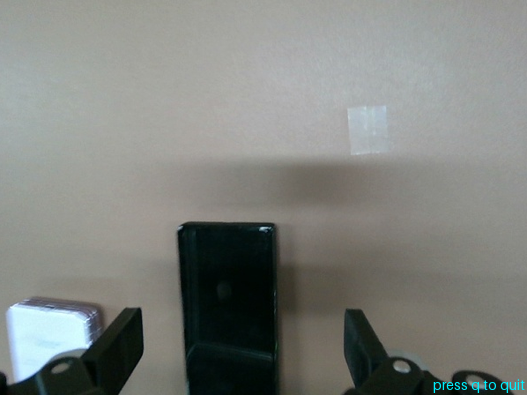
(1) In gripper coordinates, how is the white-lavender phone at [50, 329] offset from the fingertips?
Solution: Left 6.5 inches; down 2.5 inches; forward 4.2 inches.
